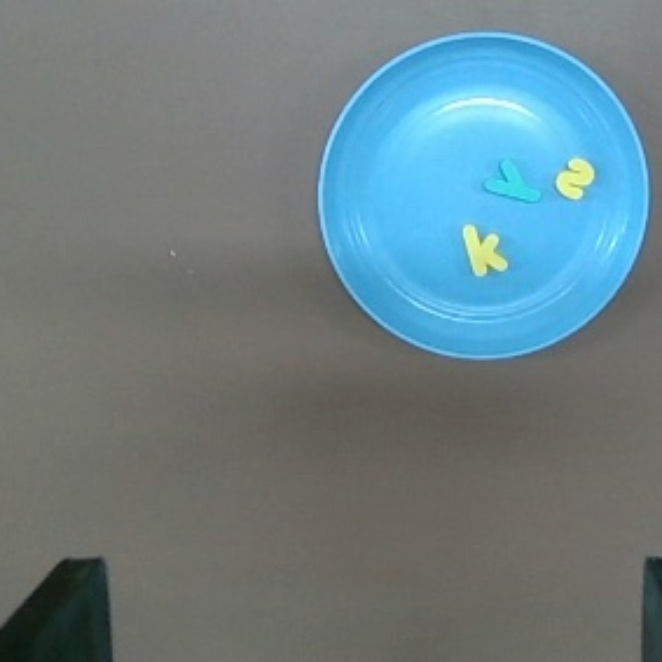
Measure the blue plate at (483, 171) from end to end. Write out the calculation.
True size ≈ 19.6 cm
Edge pixels: (319, 196), (646, 196)
Size in the image = 646 − 319 = 327 px
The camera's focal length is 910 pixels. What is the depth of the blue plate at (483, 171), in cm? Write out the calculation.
Distance from the camera = focal length × true size / size in the image = 910 × 19.6 / 327 = 54.5 cm
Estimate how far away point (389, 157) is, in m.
0.555
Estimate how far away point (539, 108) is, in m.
0.552
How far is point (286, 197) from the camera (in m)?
0.567
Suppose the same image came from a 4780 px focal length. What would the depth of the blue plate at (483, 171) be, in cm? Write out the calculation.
Distance from the camera = focal length × true size / size in the image = 4780 × 19.6 / 327 = 286.5 cm
